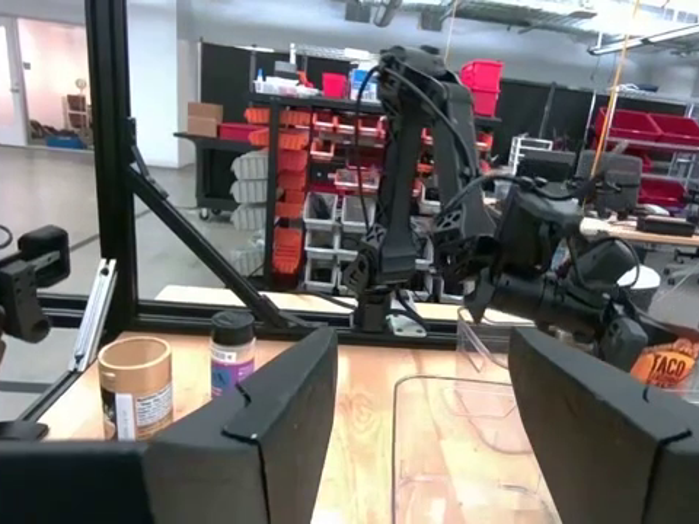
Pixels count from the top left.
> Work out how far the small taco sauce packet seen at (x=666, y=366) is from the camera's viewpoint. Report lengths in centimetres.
49.4
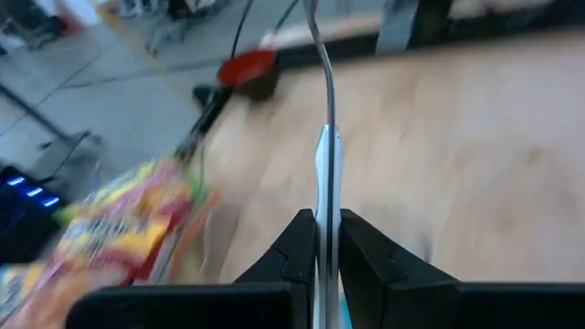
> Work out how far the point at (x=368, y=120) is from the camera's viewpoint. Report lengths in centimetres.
41.0
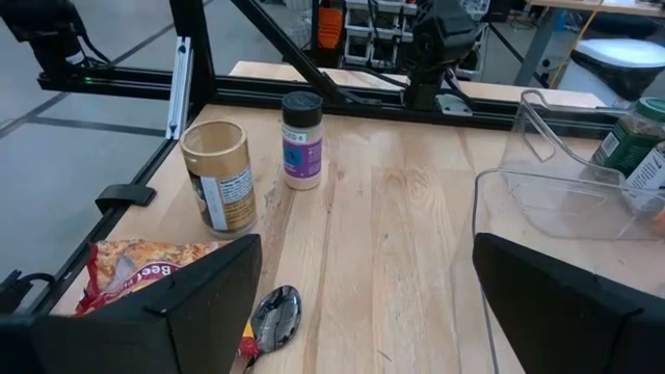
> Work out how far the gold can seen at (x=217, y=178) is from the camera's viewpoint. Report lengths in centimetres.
29.7
